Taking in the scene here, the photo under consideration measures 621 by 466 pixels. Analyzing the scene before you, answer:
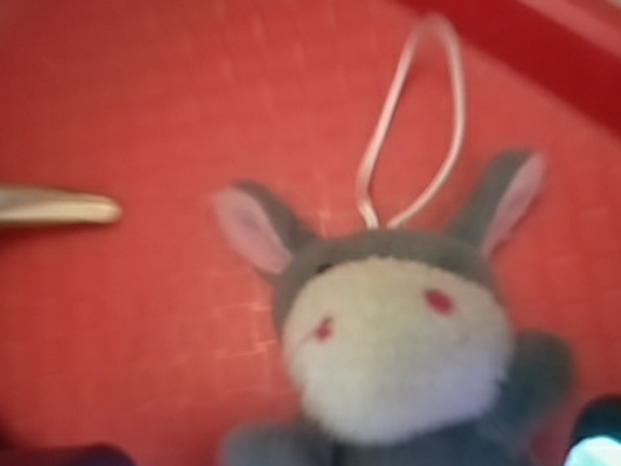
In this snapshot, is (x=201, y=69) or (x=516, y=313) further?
(x=201, y=69)

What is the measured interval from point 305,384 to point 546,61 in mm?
81

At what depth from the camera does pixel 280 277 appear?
10.4 cm

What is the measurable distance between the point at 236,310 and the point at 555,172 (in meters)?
0.071

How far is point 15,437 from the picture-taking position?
4.46 inches

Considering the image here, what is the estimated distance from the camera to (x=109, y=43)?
5.05 inches

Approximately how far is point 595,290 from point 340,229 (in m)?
0.053

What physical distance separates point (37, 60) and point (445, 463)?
0.124 m

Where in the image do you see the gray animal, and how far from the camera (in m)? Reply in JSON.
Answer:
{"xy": [402, 427], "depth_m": 0.070}

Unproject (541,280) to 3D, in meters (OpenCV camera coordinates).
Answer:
(0.046, 0.009, 0.104)

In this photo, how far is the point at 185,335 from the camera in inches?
4.42

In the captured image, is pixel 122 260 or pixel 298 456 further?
pixel 122 260

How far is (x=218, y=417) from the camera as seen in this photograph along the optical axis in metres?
0.108

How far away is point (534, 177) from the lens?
0.336 feet

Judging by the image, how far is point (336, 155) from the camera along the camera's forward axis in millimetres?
115

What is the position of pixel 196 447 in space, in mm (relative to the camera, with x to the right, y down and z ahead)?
(-23, 42, 107)

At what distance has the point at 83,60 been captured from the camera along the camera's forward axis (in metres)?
0.128

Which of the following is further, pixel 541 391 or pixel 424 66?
pixel 424 66
